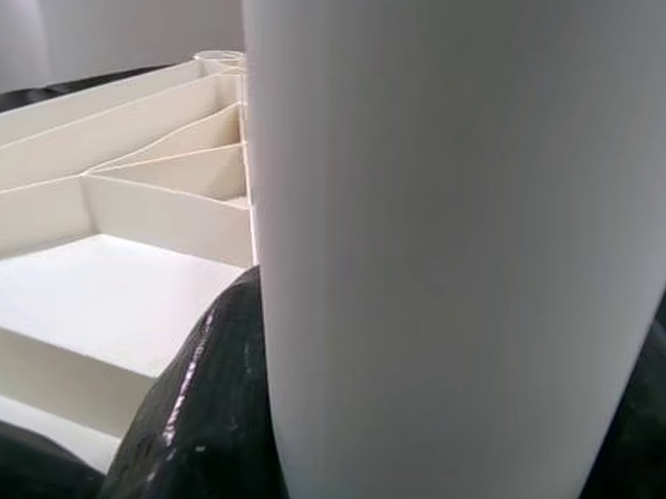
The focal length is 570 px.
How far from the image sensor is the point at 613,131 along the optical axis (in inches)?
1.72

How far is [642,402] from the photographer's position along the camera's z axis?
5.7cm

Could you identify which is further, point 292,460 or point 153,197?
point 153,197

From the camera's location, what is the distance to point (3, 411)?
0.651 ft

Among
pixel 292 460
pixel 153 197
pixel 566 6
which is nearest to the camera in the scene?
pixel 566 6

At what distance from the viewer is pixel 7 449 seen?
0.518 ft

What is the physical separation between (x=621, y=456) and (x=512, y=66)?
41mm

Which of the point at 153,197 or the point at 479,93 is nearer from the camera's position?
the point at 479,93

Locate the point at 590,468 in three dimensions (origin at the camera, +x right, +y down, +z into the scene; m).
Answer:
(0.027, 0.023, 0.060)

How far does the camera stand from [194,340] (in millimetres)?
67

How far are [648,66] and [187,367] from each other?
0.052 meters

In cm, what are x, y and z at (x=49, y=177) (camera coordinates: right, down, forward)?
(-16.3, -4.2, 33.3)

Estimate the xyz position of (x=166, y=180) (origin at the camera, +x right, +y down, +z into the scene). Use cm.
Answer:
(-8.9, -3.7, 30.7)

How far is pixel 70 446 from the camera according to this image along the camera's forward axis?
7.44 inches

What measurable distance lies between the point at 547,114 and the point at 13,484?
16.6cm

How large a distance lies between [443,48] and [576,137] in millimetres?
13

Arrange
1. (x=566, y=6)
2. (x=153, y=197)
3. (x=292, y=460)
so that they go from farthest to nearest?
(x=153, y=197) → (x=292, y=460) → (x=566, y=6)

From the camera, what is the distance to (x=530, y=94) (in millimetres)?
42

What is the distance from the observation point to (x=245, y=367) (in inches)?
2.44

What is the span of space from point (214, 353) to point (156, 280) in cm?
21.3

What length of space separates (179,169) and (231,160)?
0.102 ft

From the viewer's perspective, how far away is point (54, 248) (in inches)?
11.12
